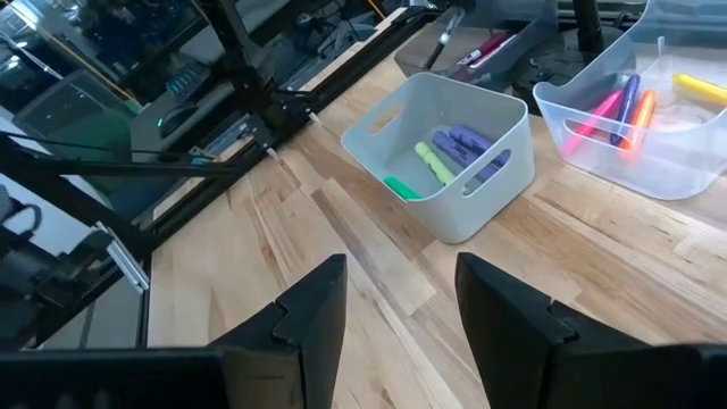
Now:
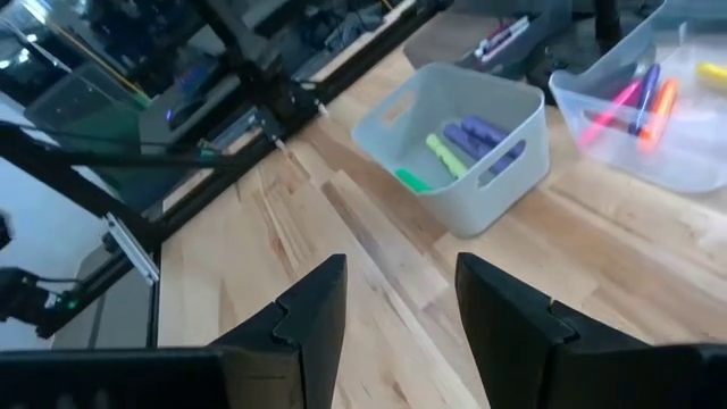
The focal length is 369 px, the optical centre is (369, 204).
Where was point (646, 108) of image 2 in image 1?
[627, 118]
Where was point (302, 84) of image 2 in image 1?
[294, 92]
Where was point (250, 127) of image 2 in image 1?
[241, 135]
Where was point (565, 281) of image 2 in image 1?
[549, 287]
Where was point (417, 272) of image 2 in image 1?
[405, 278]
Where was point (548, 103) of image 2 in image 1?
[532, 113]
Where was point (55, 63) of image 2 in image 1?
[45, 69]
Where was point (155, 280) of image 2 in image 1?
[144, 288]
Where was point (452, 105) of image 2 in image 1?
[440, 113]
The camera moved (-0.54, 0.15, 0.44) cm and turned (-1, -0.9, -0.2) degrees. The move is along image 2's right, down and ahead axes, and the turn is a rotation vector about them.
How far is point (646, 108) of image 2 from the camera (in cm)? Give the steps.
Match in image 1: (627, 118)
Lens distortion: small
Without the rotation = (627, 118) rotated by (1, 0.9, 0.2) degrees = (637, 111)
Disparity in x = 637 - 646 = -9 px, too small to triangulate
Depth ~ 33.6 cm
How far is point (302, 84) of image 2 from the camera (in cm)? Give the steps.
Match in image 1: (294, 92)
Lens distortion: small
Without the rotation = (294, 92) rotated by (1, 0.9, 0.2) degrees = (300, 85)
Disparity in x = 300 - 302 = -2 px, too small to triangulate
Depth ~ 75.7 cm
